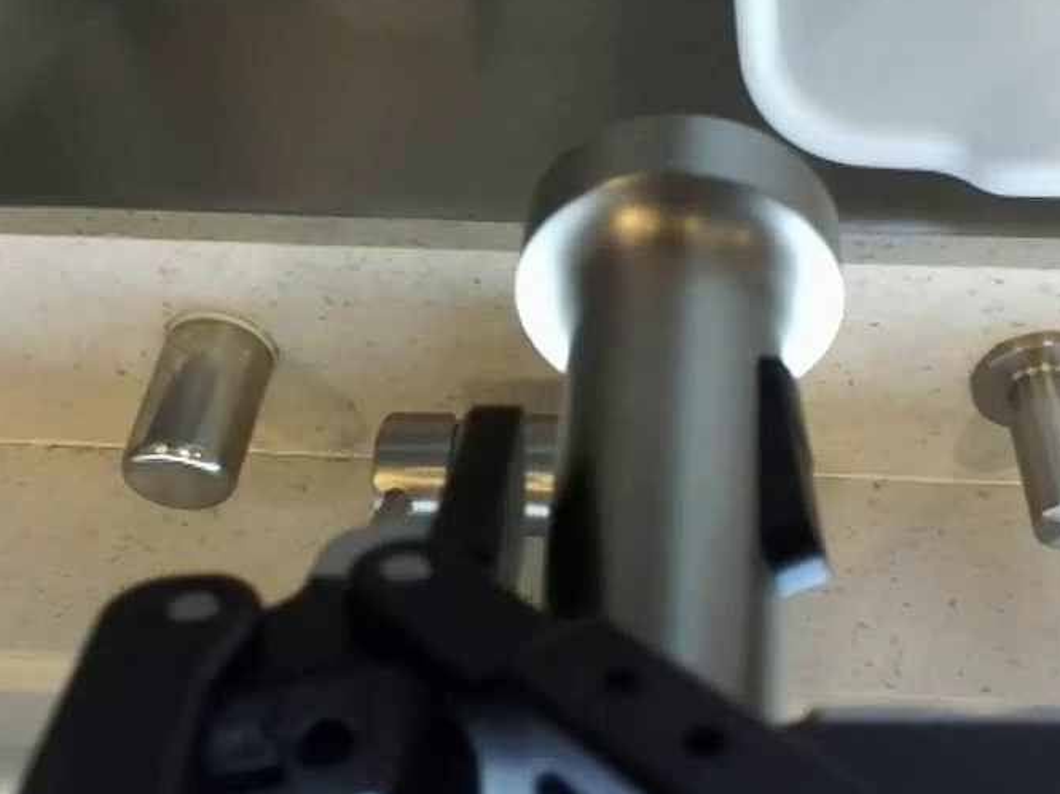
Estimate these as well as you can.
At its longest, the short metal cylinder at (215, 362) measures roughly 3.0 inches.
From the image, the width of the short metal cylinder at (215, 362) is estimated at 1.6 inches.
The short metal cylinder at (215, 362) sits 17.8 inches from the camera.
